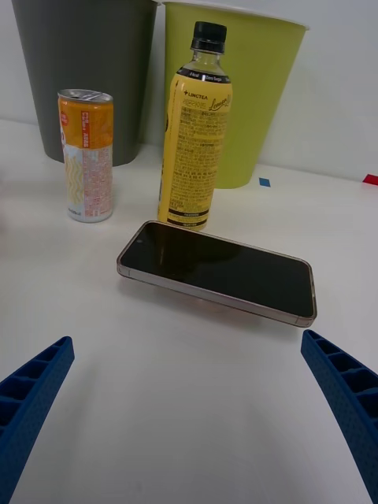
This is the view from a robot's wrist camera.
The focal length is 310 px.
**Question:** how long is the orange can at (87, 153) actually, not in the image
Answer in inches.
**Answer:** It measures roughly 5 in.

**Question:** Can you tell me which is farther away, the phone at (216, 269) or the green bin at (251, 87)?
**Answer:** The green bin, it's more distant.

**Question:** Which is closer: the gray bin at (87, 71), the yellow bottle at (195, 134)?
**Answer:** Should be the yellow bottle.

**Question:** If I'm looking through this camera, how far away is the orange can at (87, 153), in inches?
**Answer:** That's 12 in.

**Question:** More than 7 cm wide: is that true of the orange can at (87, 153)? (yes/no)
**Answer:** No.

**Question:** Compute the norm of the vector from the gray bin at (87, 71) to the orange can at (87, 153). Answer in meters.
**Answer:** Roughly 0.18 m.

